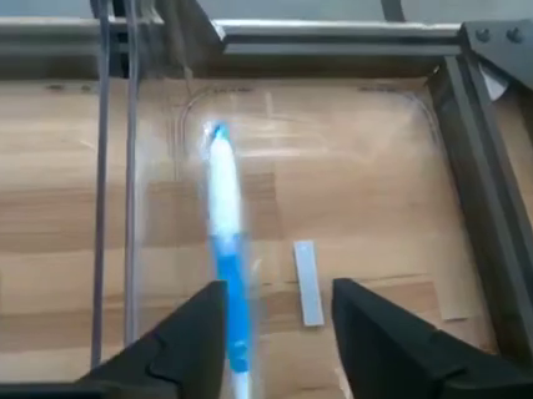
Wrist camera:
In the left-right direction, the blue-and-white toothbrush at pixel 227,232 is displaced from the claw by 0.020 m left.
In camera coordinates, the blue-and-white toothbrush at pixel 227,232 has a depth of 0.184 m.
